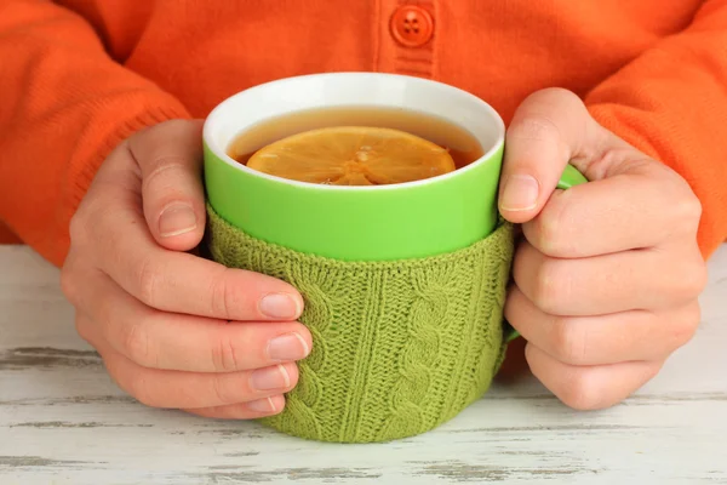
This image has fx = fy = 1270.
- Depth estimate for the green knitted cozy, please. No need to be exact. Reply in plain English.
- The green knitted cozy sits about 370 millimetres away.
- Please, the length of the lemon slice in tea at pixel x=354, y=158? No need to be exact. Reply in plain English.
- Probably 62 millimetres.
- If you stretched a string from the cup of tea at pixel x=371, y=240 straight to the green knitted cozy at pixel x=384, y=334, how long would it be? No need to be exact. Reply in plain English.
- Estimated: 31 millimetres.
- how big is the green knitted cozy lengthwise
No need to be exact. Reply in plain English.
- I'd guess 91 millimetres.
